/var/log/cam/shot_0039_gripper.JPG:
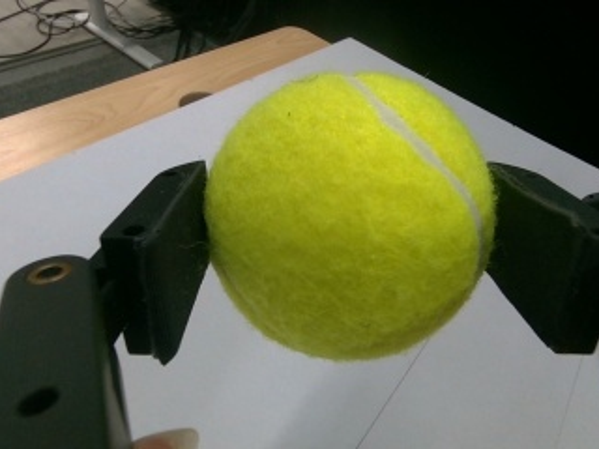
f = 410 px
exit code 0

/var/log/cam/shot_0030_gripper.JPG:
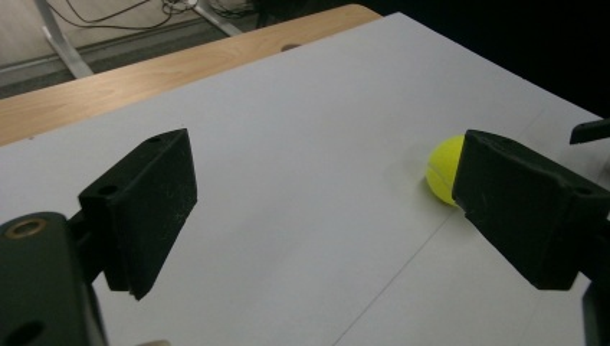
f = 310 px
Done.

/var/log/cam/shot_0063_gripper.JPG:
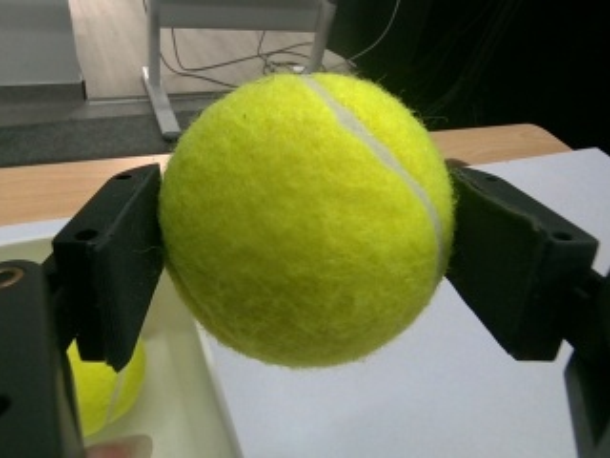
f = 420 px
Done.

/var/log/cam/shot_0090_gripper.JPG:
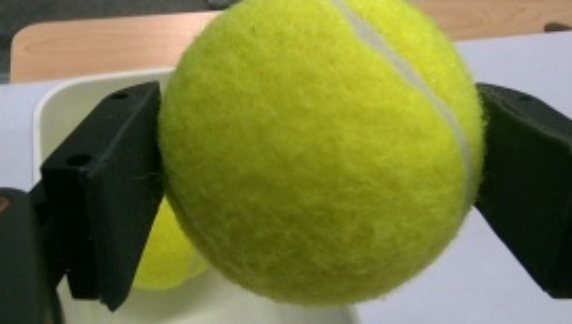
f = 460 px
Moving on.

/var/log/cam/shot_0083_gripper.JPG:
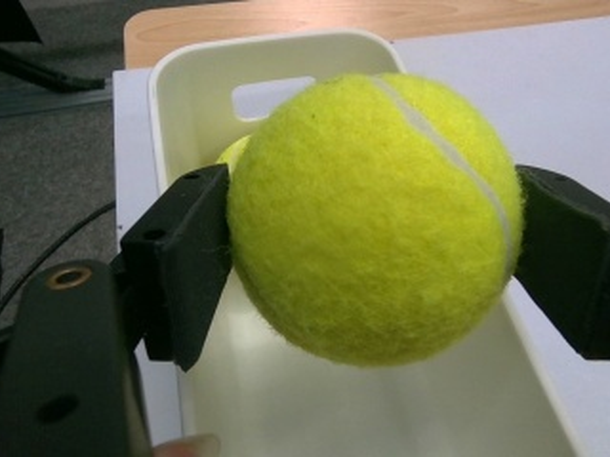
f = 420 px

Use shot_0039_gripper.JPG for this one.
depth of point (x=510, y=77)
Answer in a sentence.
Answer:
Point (x=510, y=77) lies at roughly 0.842 meters from the camera.
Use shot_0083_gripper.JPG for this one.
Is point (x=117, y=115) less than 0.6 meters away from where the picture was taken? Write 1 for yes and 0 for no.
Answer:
1
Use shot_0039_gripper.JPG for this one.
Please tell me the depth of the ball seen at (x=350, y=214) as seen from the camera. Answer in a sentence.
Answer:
Relative to the camera, the ball seen at (x=350, y=214) sits at a depth of 0.061 meters.
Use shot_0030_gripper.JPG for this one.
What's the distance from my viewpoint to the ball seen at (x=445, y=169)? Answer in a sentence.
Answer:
The ball seen at (x=445, y=169) sits 0.271 meters from the camera.
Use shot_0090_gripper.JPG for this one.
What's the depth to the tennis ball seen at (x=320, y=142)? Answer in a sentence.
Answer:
The scene depth at the tennis ball seen at (x=320, y=142) is 0.062 meters.
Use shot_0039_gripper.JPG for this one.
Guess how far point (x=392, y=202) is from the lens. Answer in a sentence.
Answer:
The distance from the camera to point (x=392, y=202) is 0.061 meters.
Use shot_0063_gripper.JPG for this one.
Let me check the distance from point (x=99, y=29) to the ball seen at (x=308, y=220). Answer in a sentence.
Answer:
The estimated distance from the ball seen at (x=308, y=220) to point (x=99, y=29) is 2.537 meters.
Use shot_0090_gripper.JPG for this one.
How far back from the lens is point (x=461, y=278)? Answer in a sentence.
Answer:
Along the camera's viewing axis, point (x=461, y=278) is 0.271 meters out.
